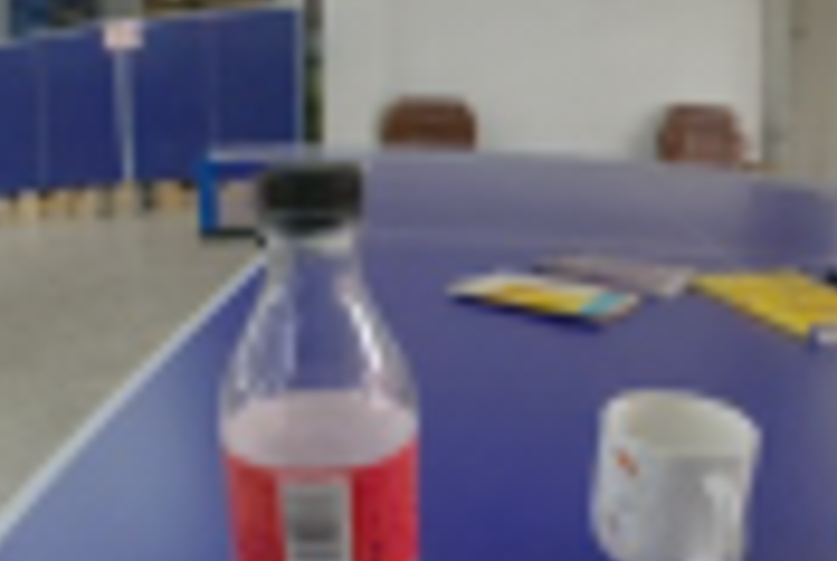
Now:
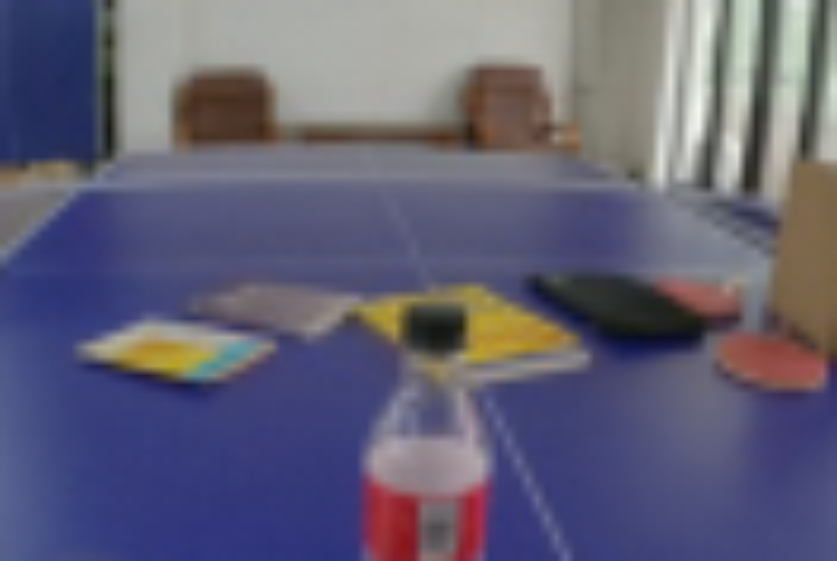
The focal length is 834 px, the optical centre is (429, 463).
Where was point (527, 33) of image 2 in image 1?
[721, 75]
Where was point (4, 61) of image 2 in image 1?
[206, 77]
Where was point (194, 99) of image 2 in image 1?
[398, 126]
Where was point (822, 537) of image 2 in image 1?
out of view
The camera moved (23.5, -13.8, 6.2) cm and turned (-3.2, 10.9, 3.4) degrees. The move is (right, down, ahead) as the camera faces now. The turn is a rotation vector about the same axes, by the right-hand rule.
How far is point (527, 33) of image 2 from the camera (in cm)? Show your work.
Same point in image 1: (721, 75)
Lens distortion: too large to triangulate
Depth by eye ≈ 601.3 cm
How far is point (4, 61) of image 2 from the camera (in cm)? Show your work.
Same point in image 1: (206, 77)
Lens distortion: too large to triangulate
Depth by eye ≈ 515.6 cm
